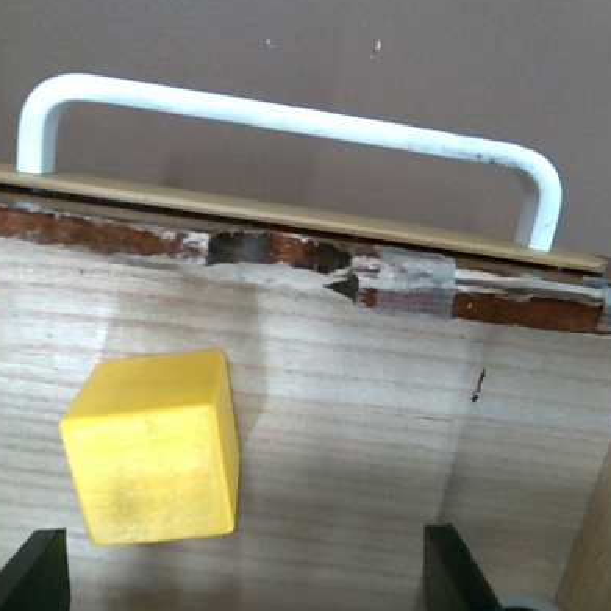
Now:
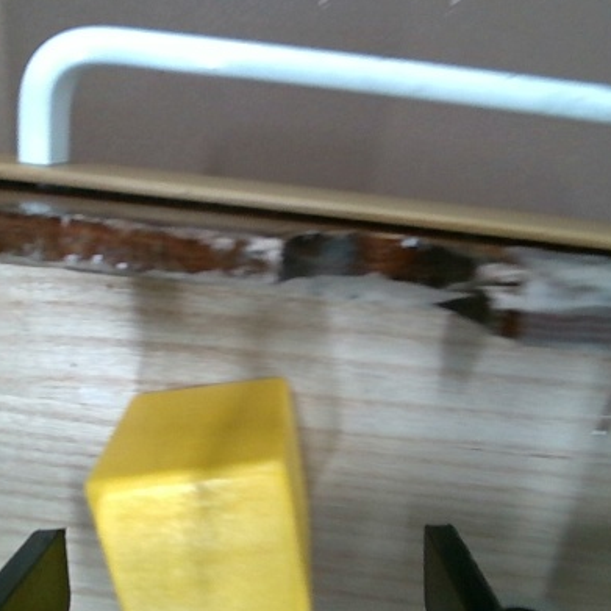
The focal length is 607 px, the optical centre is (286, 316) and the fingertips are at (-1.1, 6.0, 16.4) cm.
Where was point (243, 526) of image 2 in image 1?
[182, 456]
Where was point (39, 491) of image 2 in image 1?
[16, 443]
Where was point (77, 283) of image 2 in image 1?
[55, 268]
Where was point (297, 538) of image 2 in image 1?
[224, 466]
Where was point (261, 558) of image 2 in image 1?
[196, 482]
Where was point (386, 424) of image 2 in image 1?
[304, 390]
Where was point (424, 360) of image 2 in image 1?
[333, 338]
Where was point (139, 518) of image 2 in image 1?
[101, 448]
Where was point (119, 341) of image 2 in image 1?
[88, 317]
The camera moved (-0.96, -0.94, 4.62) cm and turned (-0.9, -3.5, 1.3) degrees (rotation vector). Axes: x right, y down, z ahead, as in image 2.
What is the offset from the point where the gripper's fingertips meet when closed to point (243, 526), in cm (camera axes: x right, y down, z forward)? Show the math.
In image 1: (182, 456)
Lens distortion: small
Corrected for the turn = (182, 456) rotated by (0.9, 3.5, -1.3) degrees = (223, 447)
Shift in y = 447 - 526 = -79 px
Pixels from centre = 447 - 316 = 131 px
Depth = (focal length * move down - pixels from centre * move ahead) / shift = (607 * (-0.94) - 131 * 4.62) / (-79) = (-570.58 - 605.22) / (-79) = -1175.8 / (-79) = 14.9 cm
Right of the camera = (x - centre x) * depth / focal length = (243 - 286) * 14.9 / 607 = -1.1 cm
Down from the camera = (y - centre y) * depth / focal length = (526 - 316) * 14.9 / 607 = 5.2 cm
Offset = (right, down, depth) - fingertips = (-1.1, 5.2, 14.9) - (-1.1, 6.0, 16.4) = (0.0, -0.8, -1.5) cm
Would closing now pinch that exact spot? yes
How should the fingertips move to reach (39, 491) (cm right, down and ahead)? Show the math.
In image 1: (16, 443)
Lens distortion: small
Corrected for the turn = (16, 443) rotated by (0.9, 3.5, -1.3) degrees = (63, 436)
Shift in y = 436 - 491 = -55 px
Pixels from centre = 436 - 316 = 120 px
Depth = (focal length * move down - pixels from centre * move ahead) / shift = (607 * (-0.94) - 120 * 4.62) / (-55) = (-570.58 - 554.4) / (-55) = -1124.98 / (-55) = 20.5 cm
Right of the camera = (x - centre x) * depth / focal length = (39 - 286) * 20.5 / 607 = -8.3 cm
Down from the camera = (y - centre y) * depth / focal length = (491 - 316) * 20.5 / 607 = 5.9 cm
Offset = (right, down, depth) - fingertips = (-8.3, 5.9, 20.5) - (-1.1, 6.0, 16.4) = (-7.2, -0.1, 4.1) cm
Would closing now pinch that exact spot? no
